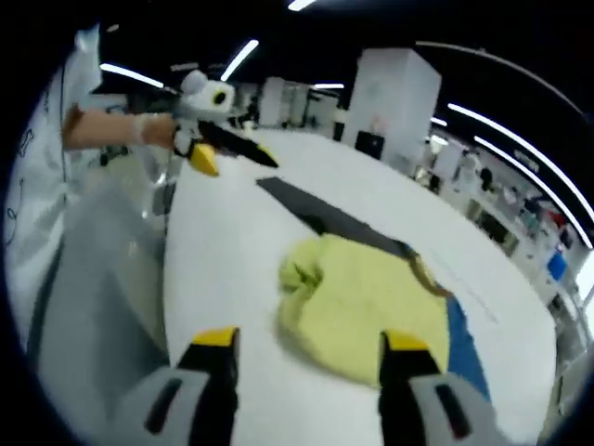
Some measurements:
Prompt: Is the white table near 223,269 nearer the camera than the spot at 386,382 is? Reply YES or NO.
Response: NO

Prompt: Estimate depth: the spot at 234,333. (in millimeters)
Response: Looks like 95 millimeters.

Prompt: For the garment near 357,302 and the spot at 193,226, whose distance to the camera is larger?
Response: The spot at 193,226 lies farther out.

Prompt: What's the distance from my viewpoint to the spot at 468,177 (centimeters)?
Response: The depth is 161 centimeters.

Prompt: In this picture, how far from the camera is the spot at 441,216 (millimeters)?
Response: 676 millimeters or so.

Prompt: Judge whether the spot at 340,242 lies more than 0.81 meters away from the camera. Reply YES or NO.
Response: NO

